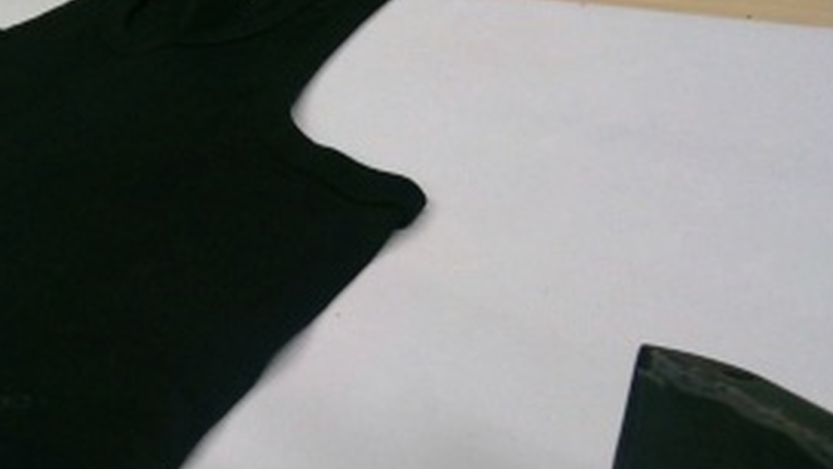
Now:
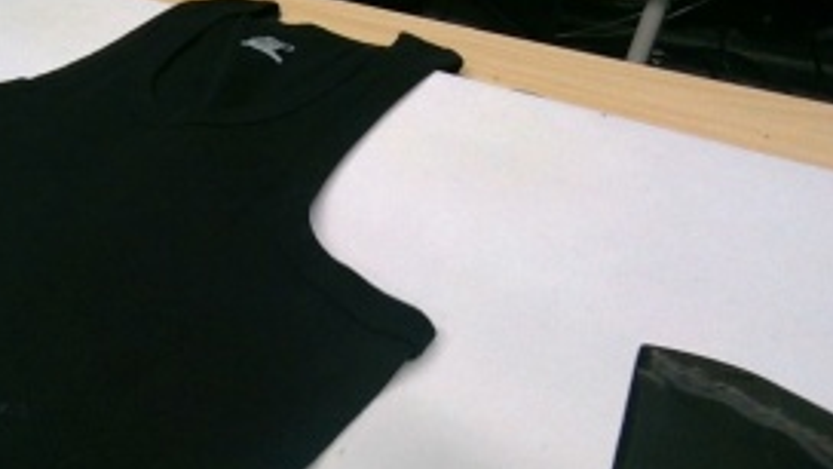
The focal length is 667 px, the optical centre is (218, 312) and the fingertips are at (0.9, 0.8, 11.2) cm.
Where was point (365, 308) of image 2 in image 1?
[352, 185]
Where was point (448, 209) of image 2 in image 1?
[432, 94]
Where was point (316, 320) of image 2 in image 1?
[304, 198]
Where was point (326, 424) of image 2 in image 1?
[320, 291]
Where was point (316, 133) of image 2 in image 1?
[294, 44]
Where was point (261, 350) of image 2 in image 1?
[249, 231]
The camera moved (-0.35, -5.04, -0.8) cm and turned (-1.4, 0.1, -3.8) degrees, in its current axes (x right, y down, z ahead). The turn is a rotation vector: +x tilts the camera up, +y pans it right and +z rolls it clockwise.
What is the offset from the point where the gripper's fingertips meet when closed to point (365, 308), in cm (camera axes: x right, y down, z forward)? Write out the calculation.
Match in image 1: (352, 185)
Lens distortion: small
With the camera's turn undone = (352, 185) rotated by (1.4, -0.1, 3.8) degrees = (360, 177)
Disparity in y = 177 − 308 = -131 px
Pixels from centre = 177 − 312 = -135 px
Depth = (focal length × move down − pixels from centre × move ahead) / disparity = (667 × (-5.04) − (-135) × (-0.8)) / (-131) = (-3361.68 − 108) / (-131) = -3469.68 / (-131) = 26.5 cm
Right of the camera = (x − centre x) × depth / focal length = (365 − 218) × 26.5 / 667 = 5.8 cm
Down from the camera = (y − centre y) × depth / focal length = (308 − 312) × 26.5 / 667 = -0.2 cm
Offset = (right, down, depth) − fingertips = (5.8, -0.2, 26.5) − (0.9, 0.8, 11.2) = (4.9, -1.0, 15.3) cm
Between the fingers? no
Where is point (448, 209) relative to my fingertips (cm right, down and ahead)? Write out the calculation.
Match in image 1: (432, 94)
Lens distortion: small
With the camera's turn undone = (432, 94) rotated by (1.4, -0.1, 3.8) degrees = (447, 91)
Disparity in y = 91 − 209 = -118 px
Pixels from centre = 91 − 312 = -221 px
Depth = (focal length × move down − pixels from centre × move ahead) / disparity = (667 × (-5.04) − (-221) × (-0.8)) / (-118) = (-3361.68 − 176.8) / (-118) = -3538.48 / (-118) = 30.0 cm
Right of the camera = (x − centre x) × depth / focal length = (448 − 218) × 30.0 / 667 = 10.3 cm
Down from the camera = (y − centre y) × depth / focal length = (209 − 312) × 30.0 / 667 = -4.6 cm
Offset = (right, down, depth) − fingertips = (10.3, -4.6, 30.0) − (0.9, 0.8, 11.2) = (9.4, -5.4, 18.8) cm
Between the fingers? no
